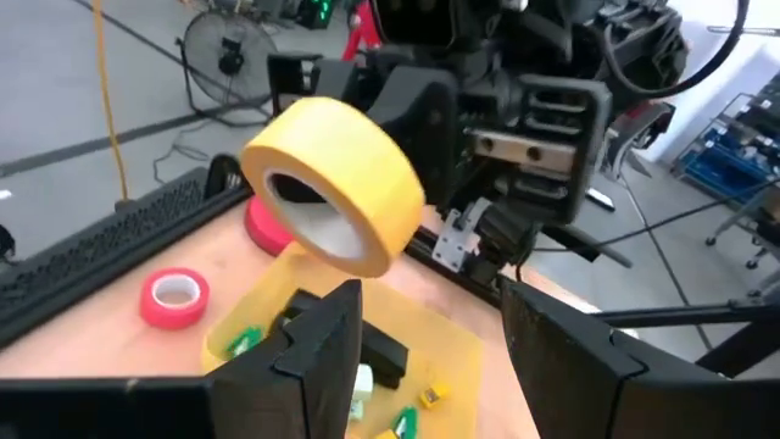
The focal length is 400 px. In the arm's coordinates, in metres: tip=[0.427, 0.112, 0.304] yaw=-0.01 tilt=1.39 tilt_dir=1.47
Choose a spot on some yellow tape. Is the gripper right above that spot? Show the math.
Yellow tape: at (335, 183)
Going straight down, the gripper lands: below the picture
Error right in the picture: about -0.034 m
Error up in the picture: about 0.018 m
Picture right, in the arm's axes = (cos(yaw), sin(yaw)) = (cos(-0.01), sin(-0.01)) = (1.000, -0.010)
Picture up, in the arm's axes = (-sin(yaw), cos(yaw)) = (0.010, 1.000)
Move = error right * picture right + error up * picture up = -0.034 * (1.000, -0.010) + 0.018 * (0.010, 1.000) = (-0.034, 0.018) m
Target = tip + move = (0.427, 0.112) + (-0.034, 0.018) = (0.393, 0.130) m
Length of the move = sqrt((-0.034)^2 + 0.018^2) = 0.038 m
Lined up (within 0.02 m)? 0.038 >= 0.02, so no
